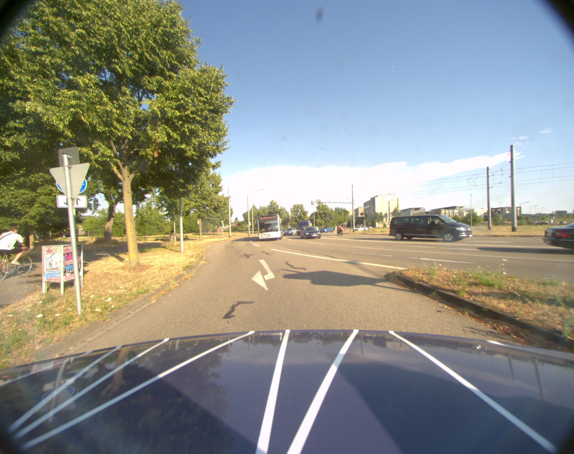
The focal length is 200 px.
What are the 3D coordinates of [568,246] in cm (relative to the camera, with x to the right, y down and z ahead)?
(1081, 67, 778)

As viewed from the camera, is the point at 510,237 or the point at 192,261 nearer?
the point at 192,261

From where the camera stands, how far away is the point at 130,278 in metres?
7.00

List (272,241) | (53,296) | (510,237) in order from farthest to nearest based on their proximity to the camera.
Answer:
1. (272,241)
2. (510,237)
3. (53,296)

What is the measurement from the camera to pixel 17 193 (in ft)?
43.3

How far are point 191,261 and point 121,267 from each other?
2833 mm

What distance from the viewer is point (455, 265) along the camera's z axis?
23.6 ft

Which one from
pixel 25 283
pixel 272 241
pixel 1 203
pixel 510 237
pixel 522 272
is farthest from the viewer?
pixel 272 241

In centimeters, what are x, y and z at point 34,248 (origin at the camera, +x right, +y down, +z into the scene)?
(-1862, 141, 1479)

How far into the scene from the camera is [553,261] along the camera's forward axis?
23.2 ft

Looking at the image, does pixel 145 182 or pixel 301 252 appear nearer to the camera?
pixel 145 182

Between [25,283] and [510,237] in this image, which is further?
[510,237]

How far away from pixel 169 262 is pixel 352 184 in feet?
107

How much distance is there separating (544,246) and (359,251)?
7222 mm

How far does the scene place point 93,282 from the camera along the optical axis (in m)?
6.59

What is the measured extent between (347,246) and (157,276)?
11.0 m

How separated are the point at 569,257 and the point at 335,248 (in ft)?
30.5

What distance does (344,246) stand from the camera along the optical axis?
46.8ft

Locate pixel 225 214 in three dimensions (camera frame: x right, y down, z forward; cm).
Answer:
(-1535, -366, 4981)

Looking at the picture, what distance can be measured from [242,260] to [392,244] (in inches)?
405

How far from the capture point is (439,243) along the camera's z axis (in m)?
13.0

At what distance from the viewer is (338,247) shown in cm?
1363

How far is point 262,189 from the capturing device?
1733 inches
